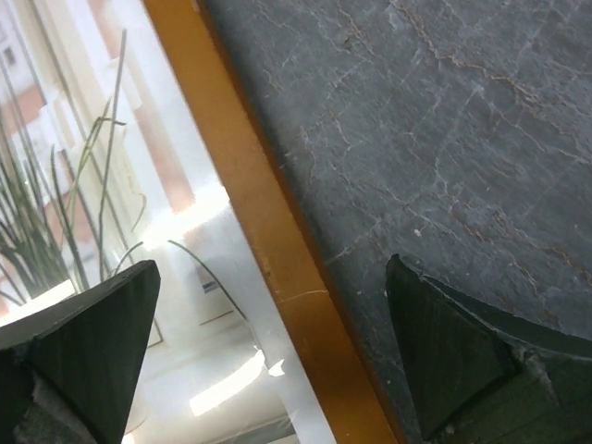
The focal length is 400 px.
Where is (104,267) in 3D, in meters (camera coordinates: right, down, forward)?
(-0.088, 0.021, 0.179)

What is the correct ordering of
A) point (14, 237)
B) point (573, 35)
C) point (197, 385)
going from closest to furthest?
point (573, 35) < point (197, 385) < point (14, 237)

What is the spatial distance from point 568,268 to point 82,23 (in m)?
0.23

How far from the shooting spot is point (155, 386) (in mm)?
172

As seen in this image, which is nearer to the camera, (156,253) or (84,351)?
(84,351)

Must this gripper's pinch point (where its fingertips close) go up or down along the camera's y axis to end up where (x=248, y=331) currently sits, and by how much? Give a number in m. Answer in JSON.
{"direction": "down", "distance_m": 0.028}

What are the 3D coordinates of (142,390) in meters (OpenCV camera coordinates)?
(-0.068, 0.075, 0.173)

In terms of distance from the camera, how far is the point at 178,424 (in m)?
0.17

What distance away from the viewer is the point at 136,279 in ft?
0.40

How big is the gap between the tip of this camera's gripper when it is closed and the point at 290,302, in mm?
19

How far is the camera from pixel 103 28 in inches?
7.13

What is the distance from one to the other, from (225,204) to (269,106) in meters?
0.04

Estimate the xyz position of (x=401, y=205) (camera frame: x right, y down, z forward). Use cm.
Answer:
(4.0, -0.6, 15.5)

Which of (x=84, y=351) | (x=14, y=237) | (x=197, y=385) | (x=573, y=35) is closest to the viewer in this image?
(x=84, y=351)

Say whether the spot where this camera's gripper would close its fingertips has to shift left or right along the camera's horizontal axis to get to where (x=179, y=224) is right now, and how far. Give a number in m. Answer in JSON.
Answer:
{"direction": "left", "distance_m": 0.041}

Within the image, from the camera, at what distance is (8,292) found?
190mm

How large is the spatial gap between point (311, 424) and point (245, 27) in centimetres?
16.6

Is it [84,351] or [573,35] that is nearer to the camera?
[84,351]

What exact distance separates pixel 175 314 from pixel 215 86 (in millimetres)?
98

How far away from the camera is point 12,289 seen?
0.624ft

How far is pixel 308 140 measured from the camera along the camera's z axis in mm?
163

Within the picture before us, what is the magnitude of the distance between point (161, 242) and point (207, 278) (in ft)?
0.09

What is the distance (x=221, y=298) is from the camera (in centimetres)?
16.7

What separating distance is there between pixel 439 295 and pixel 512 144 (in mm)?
75

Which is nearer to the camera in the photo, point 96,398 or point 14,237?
point 96,398

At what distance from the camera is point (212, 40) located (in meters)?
0.16

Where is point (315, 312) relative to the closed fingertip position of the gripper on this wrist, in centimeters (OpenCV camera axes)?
(1.7, 1.8, 0.6)
